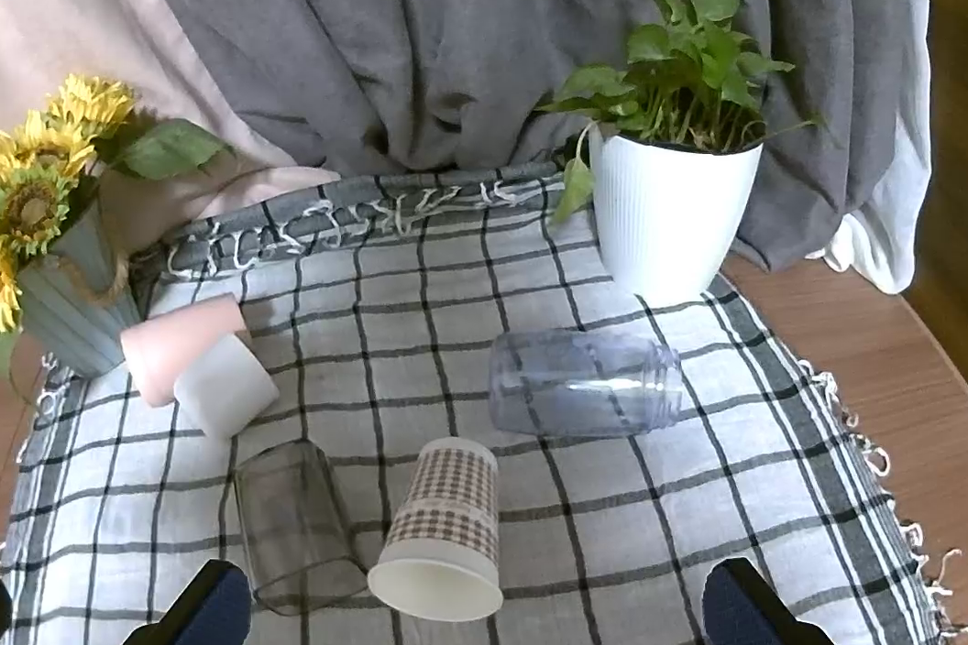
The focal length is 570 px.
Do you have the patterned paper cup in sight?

yes

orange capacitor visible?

no

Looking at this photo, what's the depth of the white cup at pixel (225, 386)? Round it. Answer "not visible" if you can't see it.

39 centimetres

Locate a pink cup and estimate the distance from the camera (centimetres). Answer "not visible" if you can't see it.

(175, 343), 41 centimetres

